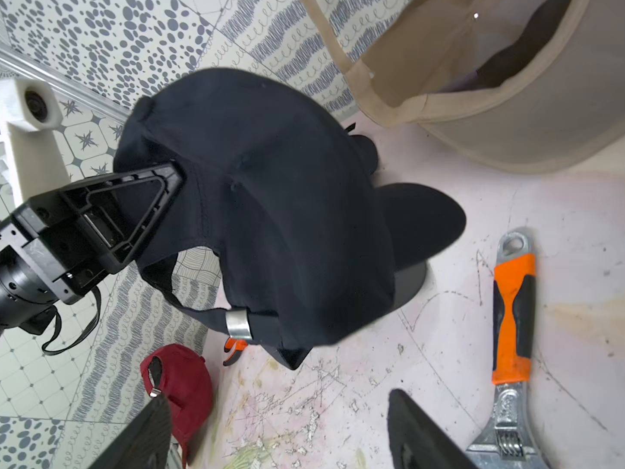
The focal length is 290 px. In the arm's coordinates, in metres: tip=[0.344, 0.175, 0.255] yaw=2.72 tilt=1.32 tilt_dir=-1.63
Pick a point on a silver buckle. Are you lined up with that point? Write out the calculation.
Silver buckle: pixel (239, 324)
Spot straight below the gripper: (539, 454)
Offset right in the picture ~ -0.064 m
Offset up in the picture ~ 0.055 m
Picture right, in the arm's axes = (cos(yaw), sin(yaw)) = (cos(2.72), sin(2.72)) = (-0.912, 0.409)
Picture up, in the arm's axes = (-sin(yaw), cos(yaw)) = (-0.409, -0.912)
Move = offset right * picture right + offset up * picture up = -0.064 * (-0.912, 0.409) + 0.055 * (-0.409, -0.912) = (0.036, -0.076) m
Goal = tip + move = (0.344, 0.175) + (0.036, -0.076) = (0.380, 0.099) m
Length of the move = sqrt(0.036**2 + (-0.076)**2) = 0.084 m
Lined up (within 0.02 m)? 0.084 >= 0.02, so no
